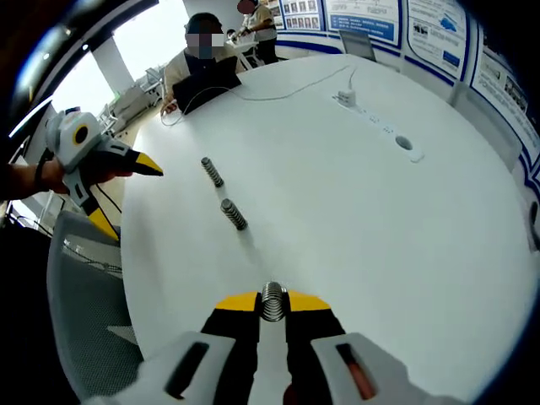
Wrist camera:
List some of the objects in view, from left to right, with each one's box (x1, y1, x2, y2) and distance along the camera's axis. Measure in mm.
- black laptop: [173, 57, 241, 115], 427 mm
- white power strip: [332, 90, 424, 163], 320 mm
- white power adapter: [338, 89, 356, 107], 318 mm

